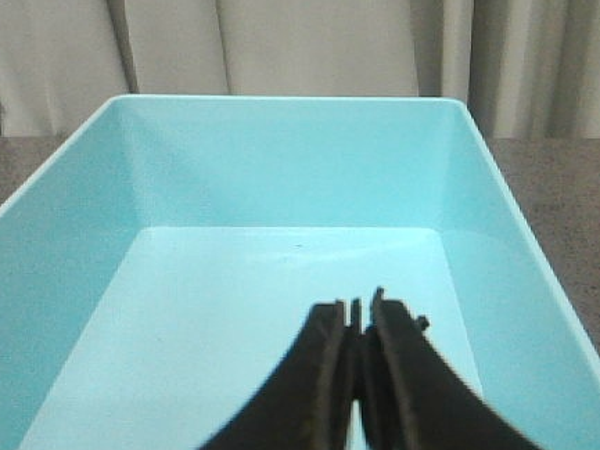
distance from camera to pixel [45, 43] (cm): 63
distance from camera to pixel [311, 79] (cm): 65
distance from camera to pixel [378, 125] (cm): 46
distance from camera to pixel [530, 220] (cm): 52
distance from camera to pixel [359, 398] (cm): 12
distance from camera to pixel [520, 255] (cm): 29
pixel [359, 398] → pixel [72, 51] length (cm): 59
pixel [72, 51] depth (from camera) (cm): 63
